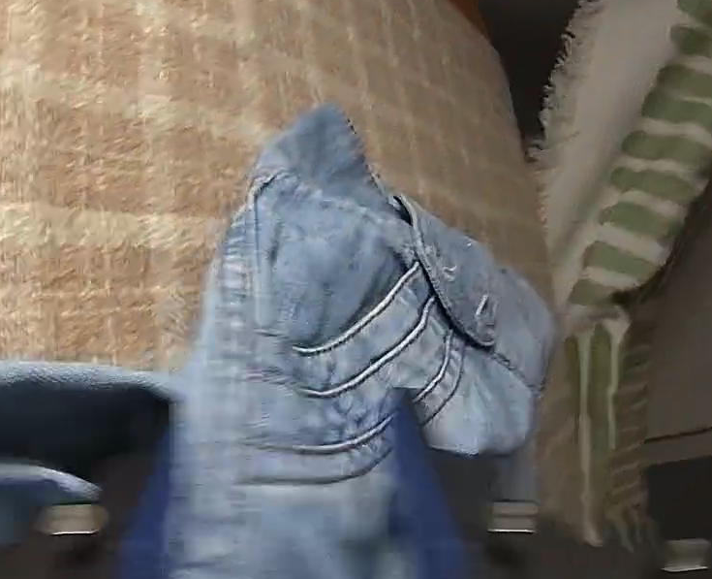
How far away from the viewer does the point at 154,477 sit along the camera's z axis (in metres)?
0.085

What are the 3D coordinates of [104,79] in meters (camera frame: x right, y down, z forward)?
(-0.066, -0.055, 0.139)

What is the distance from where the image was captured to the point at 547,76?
0.645 meters

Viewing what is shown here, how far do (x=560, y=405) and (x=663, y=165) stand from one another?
11.61 inches

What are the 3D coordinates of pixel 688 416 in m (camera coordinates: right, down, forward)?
(0.874, 0.341, 1.364)

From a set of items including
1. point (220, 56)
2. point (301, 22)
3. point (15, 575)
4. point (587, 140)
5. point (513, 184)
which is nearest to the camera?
point (15, 575)

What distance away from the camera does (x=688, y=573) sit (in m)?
0.069

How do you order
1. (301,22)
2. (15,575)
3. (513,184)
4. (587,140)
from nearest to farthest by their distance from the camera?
1. (15,575)
2. (301,22)
3. (513,184)
4. (587,140)

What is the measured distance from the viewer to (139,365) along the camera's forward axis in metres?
0.133

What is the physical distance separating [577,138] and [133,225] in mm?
569

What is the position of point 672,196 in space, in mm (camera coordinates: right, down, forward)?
(347, -94, 578)

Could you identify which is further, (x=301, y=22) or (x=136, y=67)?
(x=301, y=22)

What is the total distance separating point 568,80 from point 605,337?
11.06 inches

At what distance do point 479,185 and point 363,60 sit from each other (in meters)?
0.151

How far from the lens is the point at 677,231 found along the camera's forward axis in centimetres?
58.0

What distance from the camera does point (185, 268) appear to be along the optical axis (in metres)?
0.153

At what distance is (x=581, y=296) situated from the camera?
616 millimetres

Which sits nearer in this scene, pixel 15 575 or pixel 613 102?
pixel 15 575

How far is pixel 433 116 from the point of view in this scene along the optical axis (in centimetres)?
35.2

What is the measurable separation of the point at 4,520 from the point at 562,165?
0.626 metres

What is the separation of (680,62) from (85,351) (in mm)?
667

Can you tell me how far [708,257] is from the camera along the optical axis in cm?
133.6
